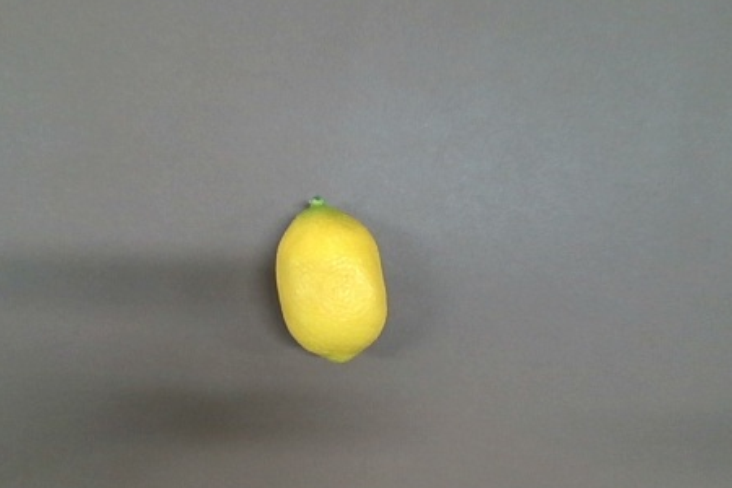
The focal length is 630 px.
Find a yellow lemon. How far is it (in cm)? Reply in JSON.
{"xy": [329, 283], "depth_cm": 33.6}
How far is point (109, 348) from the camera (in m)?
0.397
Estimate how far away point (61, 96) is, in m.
0.370
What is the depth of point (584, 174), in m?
0.376
